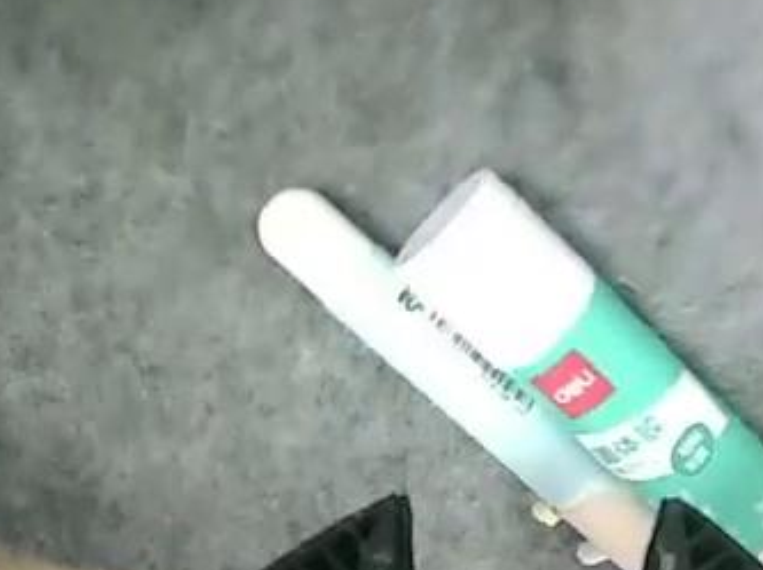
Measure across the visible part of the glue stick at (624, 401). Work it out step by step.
Physical size ≈ 1.9 cm
Endpoints: (582, 444), (673, 353)
Size in the image = √((673 − 582)² + (444 − 353)²) = 129 px
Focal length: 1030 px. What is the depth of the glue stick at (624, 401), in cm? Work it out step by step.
Depth = focal length × physical size / size in the image = 1030 × 1.9 / 129 = 15.2 cm
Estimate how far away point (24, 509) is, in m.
0.17
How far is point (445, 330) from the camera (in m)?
0.15
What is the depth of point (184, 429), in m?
0.17
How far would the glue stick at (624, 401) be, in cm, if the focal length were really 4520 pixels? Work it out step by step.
Depth = focal length × physical size / size in the image = 4520 × 1.9 / 129 = 66.6 cm
